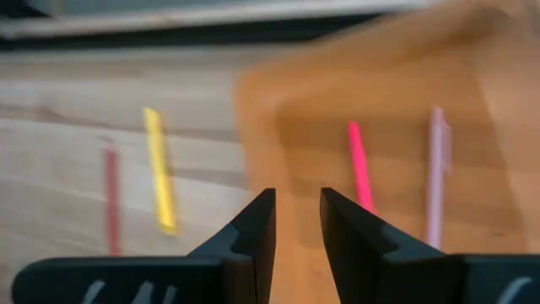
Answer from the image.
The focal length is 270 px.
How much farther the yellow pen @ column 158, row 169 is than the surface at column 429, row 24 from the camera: 8.3 cm.
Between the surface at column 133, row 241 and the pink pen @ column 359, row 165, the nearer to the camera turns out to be the pink pen @ column 359, row 165.
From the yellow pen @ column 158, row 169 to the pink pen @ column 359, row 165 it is 21.4 cm.
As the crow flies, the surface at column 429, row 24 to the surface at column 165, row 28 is 26.0 cm.
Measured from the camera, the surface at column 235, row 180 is 27.4 cm away.
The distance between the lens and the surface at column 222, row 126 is 28.2 cm.
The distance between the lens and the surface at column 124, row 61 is 33.3 cm.
